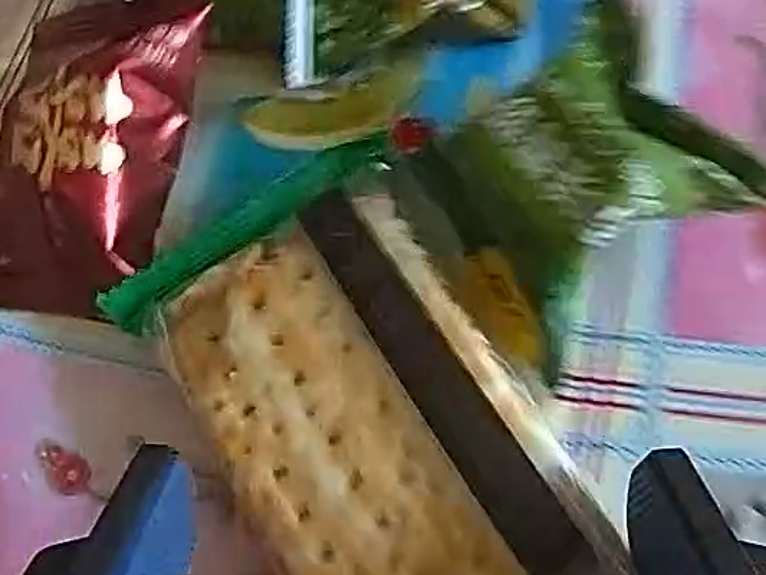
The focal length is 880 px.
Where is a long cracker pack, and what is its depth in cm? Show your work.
Pixel: (362, 506)
Edges: (267, 548), (531, 384)
Apparent size = sqrt((531 - 267)**2 + (548 - 384)**2) = 311 px
Real size ~ 4.7 cm
Distance = focal length * real size / apparent size = 880 * 4.7 / 311 = 13.3 cm
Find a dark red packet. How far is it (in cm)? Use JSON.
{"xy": [98, 160], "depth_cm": 15.7}
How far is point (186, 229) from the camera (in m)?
0.177
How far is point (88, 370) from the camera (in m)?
0.167
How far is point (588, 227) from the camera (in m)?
0.129
